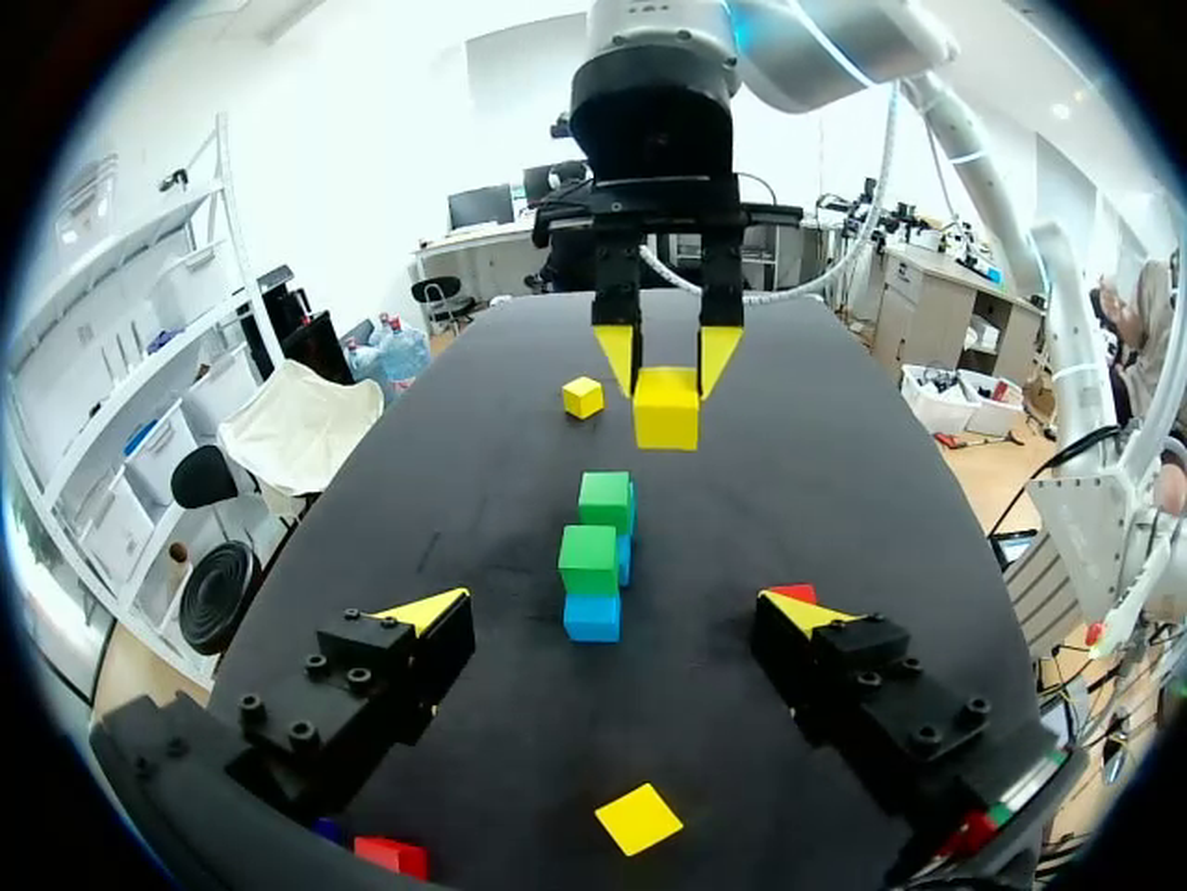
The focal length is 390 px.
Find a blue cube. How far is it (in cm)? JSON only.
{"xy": [590, 613], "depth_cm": 21.1}
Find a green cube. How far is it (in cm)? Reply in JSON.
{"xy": [587, 565], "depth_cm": 20.6}
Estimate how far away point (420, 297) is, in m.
1.884
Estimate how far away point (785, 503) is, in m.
0.299
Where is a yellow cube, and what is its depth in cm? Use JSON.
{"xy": [664, 394], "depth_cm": 18.5}
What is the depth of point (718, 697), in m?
0.192
